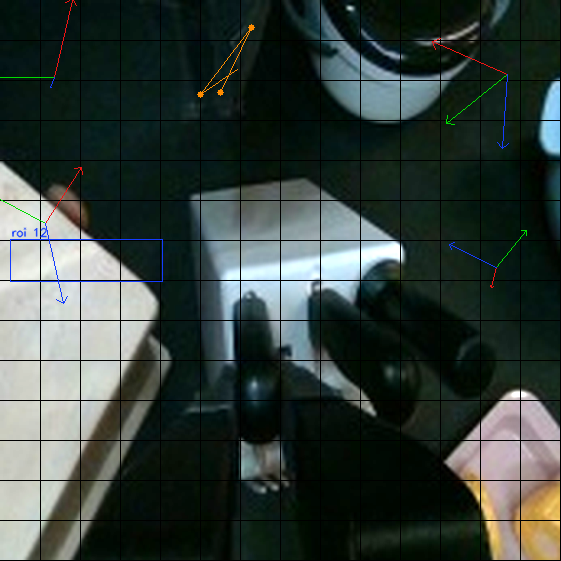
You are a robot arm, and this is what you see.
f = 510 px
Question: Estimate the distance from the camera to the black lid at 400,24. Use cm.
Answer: 29.9

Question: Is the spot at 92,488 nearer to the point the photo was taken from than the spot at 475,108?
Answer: yep

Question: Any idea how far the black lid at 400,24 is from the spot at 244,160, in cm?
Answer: 11.1

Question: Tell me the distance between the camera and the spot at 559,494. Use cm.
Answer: 29.9

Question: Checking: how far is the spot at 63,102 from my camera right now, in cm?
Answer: 32.4

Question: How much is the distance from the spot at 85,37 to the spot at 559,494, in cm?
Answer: 36.4

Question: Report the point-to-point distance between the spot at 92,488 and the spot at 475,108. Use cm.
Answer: 31.5

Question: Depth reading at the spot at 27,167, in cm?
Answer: 31.2

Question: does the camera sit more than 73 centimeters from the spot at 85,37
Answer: nope

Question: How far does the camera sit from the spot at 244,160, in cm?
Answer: 33.6

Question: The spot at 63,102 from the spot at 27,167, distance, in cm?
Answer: 4.0

